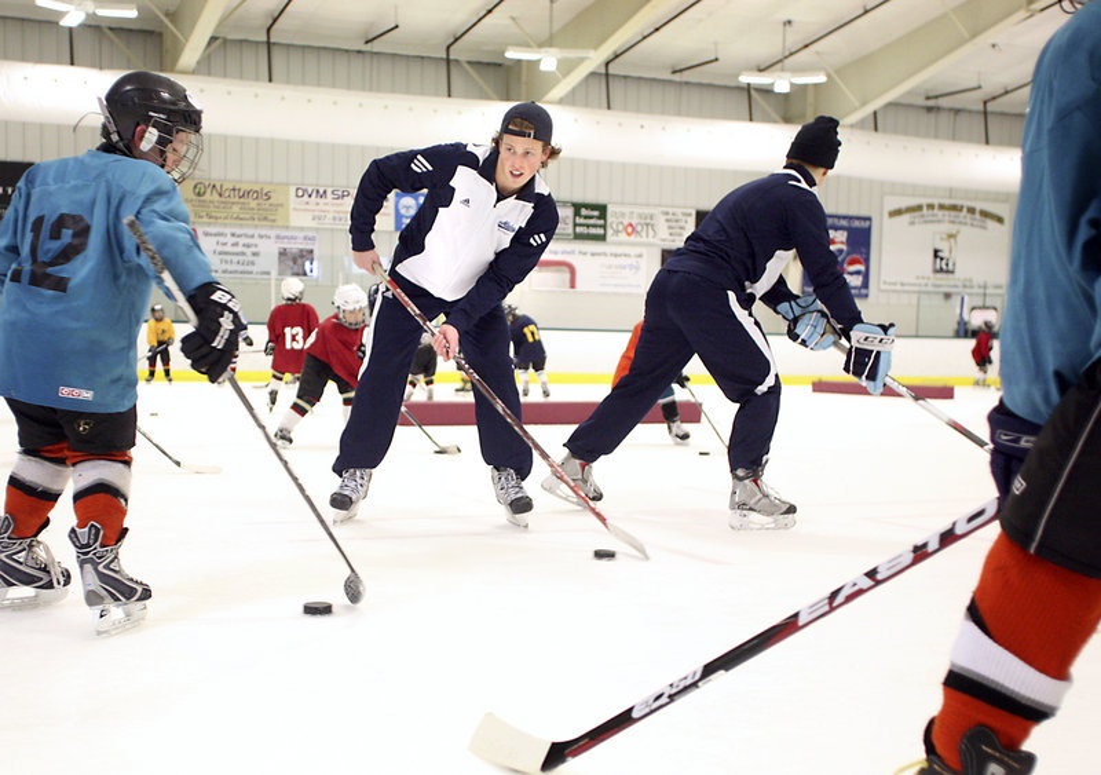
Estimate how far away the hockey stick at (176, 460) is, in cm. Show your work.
Opposite edges: (136, 428), (218, 472)
Physical span ≈ 34.9 cm
Span in pixels = √((218 - 136)² + (472 - 428)²) = 93 px
Focal length ≈ 1010 px
Distance from the camera = focal length × physical span / span in pixels = 1010 × 34.9 / 93 = 379.0 cm
